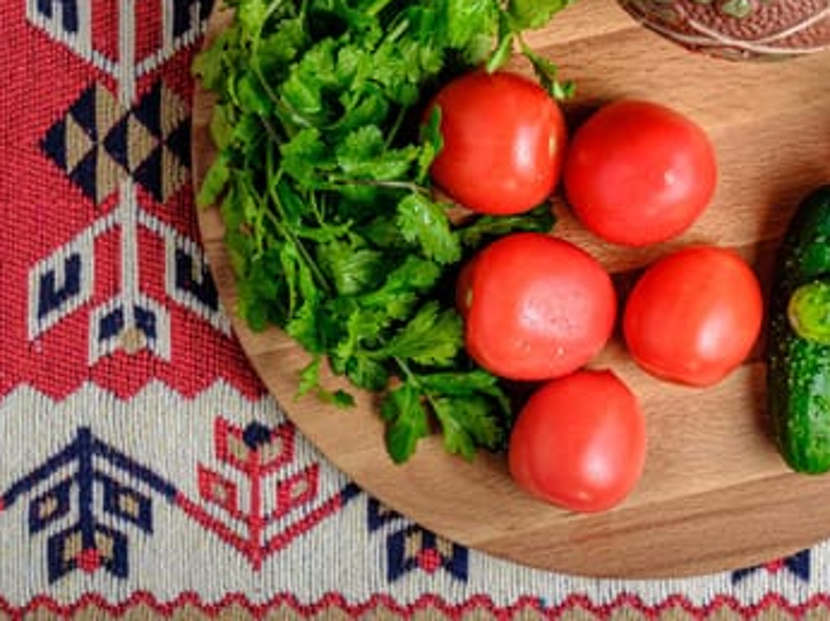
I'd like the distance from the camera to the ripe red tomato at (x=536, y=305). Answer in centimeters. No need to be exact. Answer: Roughly 84 centimeters.
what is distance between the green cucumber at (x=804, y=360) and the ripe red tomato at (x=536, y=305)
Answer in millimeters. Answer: It comes to 112 millimeters.
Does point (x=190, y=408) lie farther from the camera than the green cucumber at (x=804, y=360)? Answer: Yes.
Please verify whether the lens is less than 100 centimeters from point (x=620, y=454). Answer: Yes.
